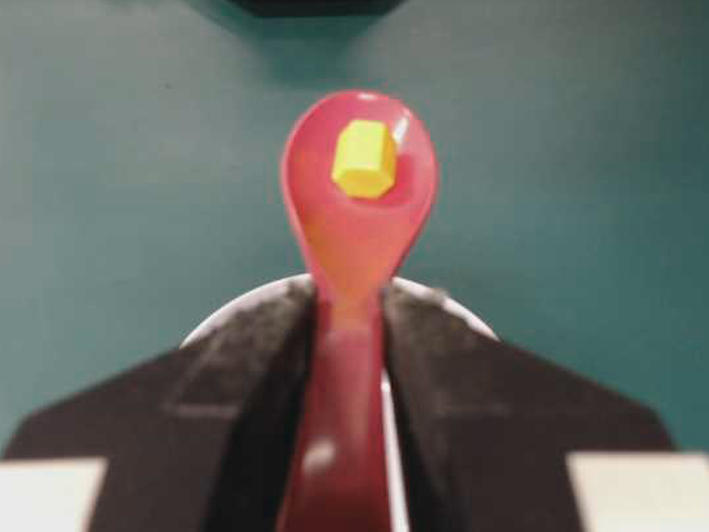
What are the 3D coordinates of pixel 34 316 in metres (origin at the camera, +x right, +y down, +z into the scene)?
(-0.167, 0.027, 0.444)

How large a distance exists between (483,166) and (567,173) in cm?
5.1

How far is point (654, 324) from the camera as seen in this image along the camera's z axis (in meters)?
0.449

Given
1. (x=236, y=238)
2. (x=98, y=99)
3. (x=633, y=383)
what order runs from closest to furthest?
(x=633, y=383) → (x=236, y=238) → (x=98, y=99)

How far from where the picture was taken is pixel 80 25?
60.4 centimetres

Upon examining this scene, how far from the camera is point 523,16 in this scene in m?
0.623

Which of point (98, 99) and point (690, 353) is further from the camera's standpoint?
point (98, 99)

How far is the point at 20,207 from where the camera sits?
0.494 m

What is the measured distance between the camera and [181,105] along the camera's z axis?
1.814 feet

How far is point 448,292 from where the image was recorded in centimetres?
46.1

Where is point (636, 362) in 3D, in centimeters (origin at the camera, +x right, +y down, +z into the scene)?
(14.4, 5.0, 43.3)

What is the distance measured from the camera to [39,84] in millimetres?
563

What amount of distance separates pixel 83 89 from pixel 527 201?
0.297 meters

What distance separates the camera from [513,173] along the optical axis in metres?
0.519

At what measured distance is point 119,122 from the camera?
0.541 metres

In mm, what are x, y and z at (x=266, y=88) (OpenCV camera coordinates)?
(-59, -118, 566)

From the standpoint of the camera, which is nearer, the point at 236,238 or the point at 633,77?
the point at 236,238

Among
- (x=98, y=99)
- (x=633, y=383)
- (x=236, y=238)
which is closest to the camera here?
(x=633, y=383)

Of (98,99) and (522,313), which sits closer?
(522,313)

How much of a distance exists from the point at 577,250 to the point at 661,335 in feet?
0.223

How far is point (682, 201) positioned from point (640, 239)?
0.145 ft

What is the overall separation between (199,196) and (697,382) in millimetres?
292

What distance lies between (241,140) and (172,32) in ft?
0.408
